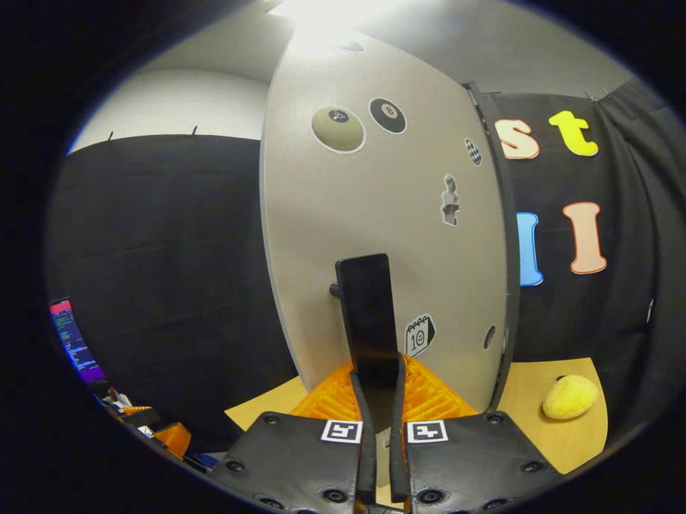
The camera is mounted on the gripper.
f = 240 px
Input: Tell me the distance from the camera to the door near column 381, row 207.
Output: Approximately 0.155 m.
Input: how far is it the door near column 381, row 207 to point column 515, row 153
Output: It comes to 0.843 m.
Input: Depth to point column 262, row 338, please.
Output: Maybe 1.119 m.
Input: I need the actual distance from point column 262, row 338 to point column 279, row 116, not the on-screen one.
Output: roughly 1.235 m
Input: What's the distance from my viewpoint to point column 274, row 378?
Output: 1.101 m from the camera.
